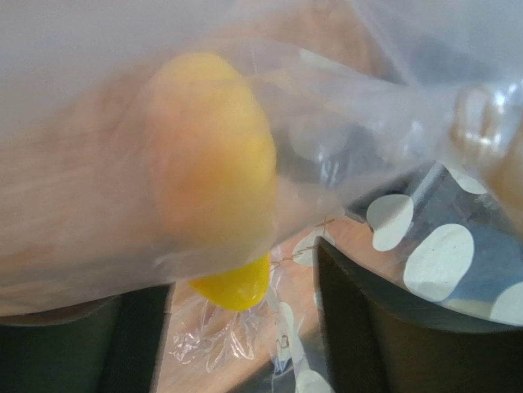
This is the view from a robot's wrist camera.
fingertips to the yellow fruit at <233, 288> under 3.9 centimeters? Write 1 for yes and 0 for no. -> 1
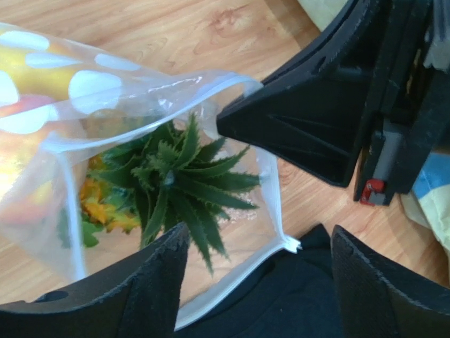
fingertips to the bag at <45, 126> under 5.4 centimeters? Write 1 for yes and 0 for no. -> 0
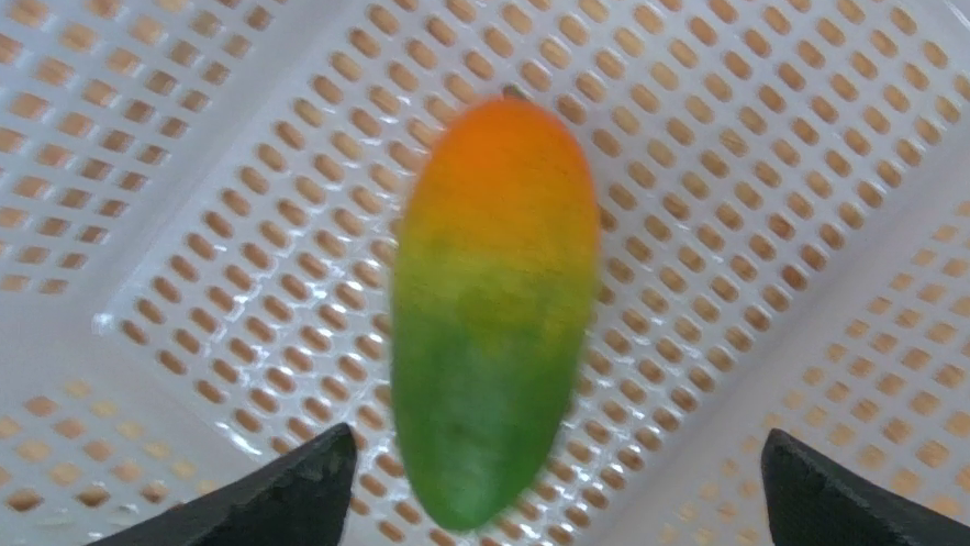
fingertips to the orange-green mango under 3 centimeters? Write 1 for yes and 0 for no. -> 0
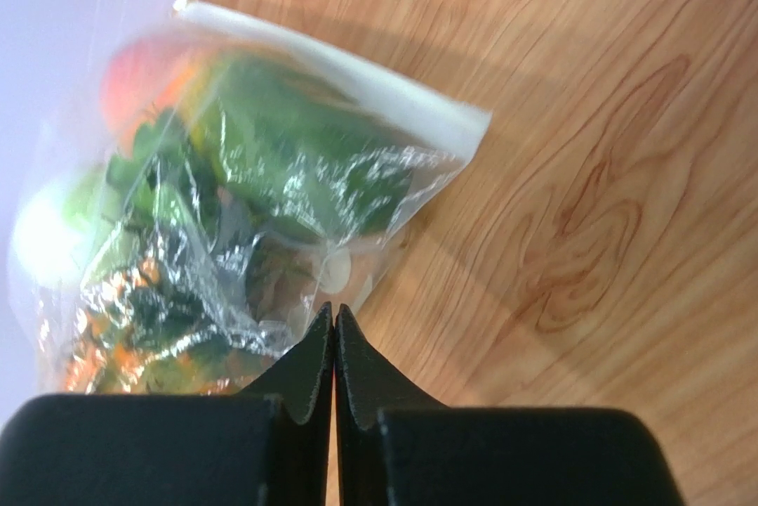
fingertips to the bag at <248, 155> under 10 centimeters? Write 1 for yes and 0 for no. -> 1
